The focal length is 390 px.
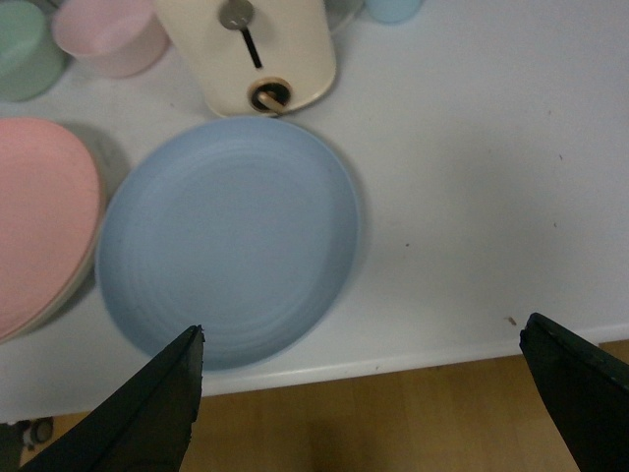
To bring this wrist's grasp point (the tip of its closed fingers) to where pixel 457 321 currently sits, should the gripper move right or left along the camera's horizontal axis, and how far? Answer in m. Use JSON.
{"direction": "right", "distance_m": 0.099}

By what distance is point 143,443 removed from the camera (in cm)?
7.4

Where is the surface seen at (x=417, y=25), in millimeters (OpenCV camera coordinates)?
(105, -222, 400)

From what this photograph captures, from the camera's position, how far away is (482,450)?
858 millimetres

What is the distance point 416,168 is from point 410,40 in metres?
0.150

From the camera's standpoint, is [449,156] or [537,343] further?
[449,156]

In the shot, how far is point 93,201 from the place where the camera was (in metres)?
0.363

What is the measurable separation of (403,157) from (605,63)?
8.09 inches

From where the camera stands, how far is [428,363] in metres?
0.285

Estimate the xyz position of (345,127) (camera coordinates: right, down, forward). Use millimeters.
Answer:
(29, -106, 366)

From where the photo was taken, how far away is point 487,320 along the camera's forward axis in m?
0.289

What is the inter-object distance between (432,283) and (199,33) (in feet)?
0.837

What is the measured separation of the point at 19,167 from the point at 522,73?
20.09 inches

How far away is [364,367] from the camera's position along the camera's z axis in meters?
0.290

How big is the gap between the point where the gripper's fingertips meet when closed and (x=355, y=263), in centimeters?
19.7

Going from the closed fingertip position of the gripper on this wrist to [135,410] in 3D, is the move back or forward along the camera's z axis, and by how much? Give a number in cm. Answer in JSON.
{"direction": "back", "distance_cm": 2.8}

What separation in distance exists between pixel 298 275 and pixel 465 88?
0.235m

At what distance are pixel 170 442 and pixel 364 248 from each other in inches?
9.90

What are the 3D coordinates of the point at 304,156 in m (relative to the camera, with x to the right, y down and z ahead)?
(-0.009, -0.074, 0.344)

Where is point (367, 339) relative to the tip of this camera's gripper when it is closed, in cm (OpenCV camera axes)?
(3.2, 5.2, 19.6)

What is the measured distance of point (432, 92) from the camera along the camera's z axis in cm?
36.8

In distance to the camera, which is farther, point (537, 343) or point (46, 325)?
point (46, 325)

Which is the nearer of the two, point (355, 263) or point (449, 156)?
point (355, 263)

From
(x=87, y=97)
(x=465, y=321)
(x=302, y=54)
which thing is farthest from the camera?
(x=87, y=97)

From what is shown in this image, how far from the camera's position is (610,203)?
0.305 metres

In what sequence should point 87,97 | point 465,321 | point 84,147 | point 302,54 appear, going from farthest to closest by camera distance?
point 87,97 → point 84,147 → point 302,54 → point 465,321

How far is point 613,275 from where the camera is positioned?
286mm
